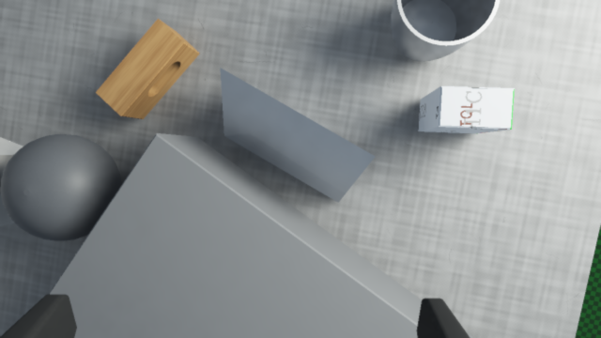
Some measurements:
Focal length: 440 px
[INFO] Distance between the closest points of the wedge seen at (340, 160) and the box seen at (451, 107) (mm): 37 millimetres
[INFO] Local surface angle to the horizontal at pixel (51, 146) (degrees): 52°
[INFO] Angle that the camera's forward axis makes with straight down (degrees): 6°
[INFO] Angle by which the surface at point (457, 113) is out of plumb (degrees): 90°
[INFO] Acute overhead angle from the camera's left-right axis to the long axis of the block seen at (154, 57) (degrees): 47°
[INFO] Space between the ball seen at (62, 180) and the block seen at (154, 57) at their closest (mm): 24 millimetres
